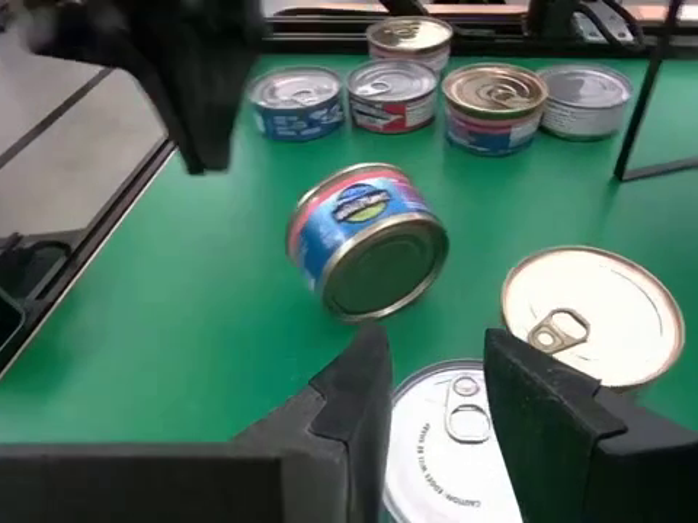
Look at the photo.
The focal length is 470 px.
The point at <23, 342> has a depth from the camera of 307 mm.
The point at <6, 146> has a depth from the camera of 2153 mm.
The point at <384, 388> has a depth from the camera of 88 mm.
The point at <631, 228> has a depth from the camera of 318 mm.
